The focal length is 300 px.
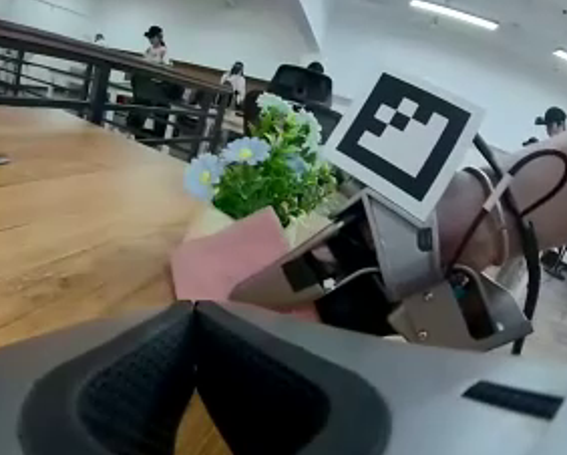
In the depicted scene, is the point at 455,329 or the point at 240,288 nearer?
the point at 455,329

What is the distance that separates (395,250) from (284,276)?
0.229 ft

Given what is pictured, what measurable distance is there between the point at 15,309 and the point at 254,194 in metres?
0.200

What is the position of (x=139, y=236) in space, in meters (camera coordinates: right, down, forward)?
(-0.155, 0.015, 0.312)

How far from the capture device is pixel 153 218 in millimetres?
364

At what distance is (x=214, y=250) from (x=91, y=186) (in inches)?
10.14

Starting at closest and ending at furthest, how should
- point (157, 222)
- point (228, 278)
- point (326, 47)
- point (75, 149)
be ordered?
point (228, 278) < point (157, 222) < point (75, 149) < point (326, 47)

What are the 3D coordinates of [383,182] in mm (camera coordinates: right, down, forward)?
(50, -21, 155)

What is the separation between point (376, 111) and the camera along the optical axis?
0.156 m

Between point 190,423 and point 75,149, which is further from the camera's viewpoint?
point 75,149

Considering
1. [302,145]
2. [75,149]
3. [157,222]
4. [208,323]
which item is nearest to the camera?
[208,323]

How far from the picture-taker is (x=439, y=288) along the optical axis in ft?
0.531

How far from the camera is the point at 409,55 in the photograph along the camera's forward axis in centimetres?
475.1

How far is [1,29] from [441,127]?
3.251 feet

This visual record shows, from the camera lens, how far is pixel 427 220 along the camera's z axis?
0.154 meters

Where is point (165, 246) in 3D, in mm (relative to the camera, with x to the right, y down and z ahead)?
(-126, 24, 319)

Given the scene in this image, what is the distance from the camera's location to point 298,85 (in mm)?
1386

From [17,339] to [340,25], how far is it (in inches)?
226.48

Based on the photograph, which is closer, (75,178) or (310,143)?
(310,143)

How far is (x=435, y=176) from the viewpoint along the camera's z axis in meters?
0.147

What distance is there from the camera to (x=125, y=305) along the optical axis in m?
0.219

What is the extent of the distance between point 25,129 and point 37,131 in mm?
26

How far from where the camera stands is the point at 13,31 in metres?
0.498
